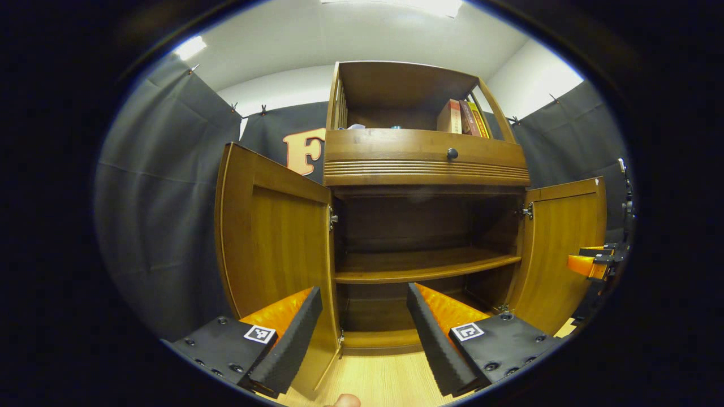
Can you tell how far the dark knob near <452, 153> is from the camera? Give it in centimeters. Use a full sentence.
The camera sees the dark knob near <452, 153> at a depth of 36.1 cm.
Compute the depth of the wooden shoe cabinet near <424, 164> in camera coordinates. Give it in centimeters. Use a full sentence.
Looking through the camera, the wooden shoe cabinet near <424, 164> is about 37.7 cm away.
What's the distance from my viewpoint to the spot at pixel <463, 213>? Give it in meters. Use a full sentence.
Relative to the camera, the spot at pixel <463, 213> sits at a depth of 0.706 m.
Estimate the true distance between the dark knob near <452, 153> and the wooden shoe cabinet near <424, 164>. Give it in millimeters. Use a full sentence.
Measured point to point, the dark knob near <452, 153> and the wooden shoe cabinet near <424, 164> are 75 mm apart.
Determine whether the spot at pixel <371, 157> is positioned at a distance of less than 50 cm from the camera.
yes
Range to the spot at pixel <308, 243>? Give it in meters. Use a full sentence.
The z-distance from the camera to the spot at pixel <308, 243> is 0.281 m.
